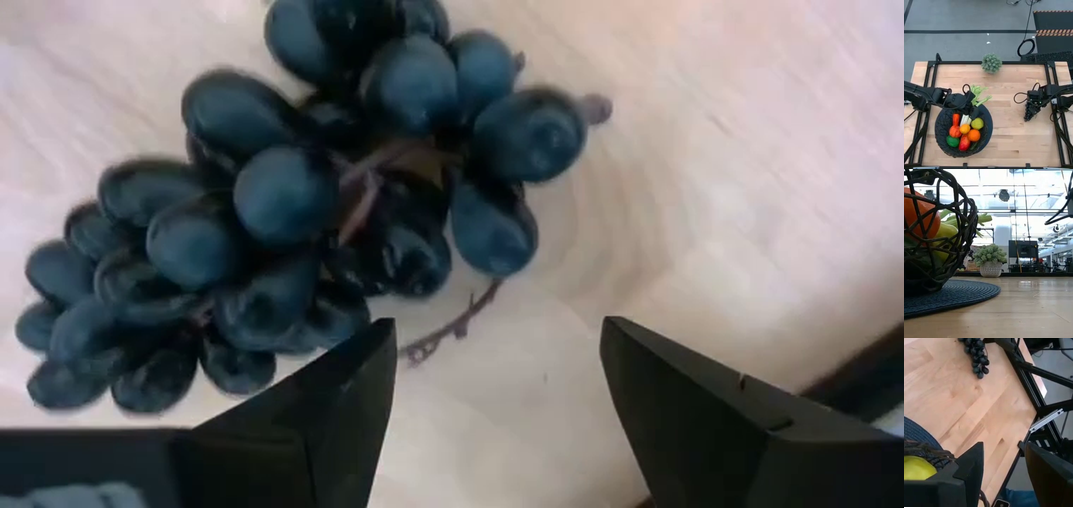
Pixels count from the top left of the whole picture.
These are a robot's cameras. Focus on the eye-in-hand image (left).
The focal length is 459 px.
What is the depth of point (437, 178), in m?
0.113
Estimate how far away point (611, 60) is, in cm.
11.0
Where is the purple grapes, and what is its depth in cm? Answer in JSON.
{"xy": [312, 211], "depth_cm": 9.4}
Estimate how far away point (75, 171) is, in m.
0.118
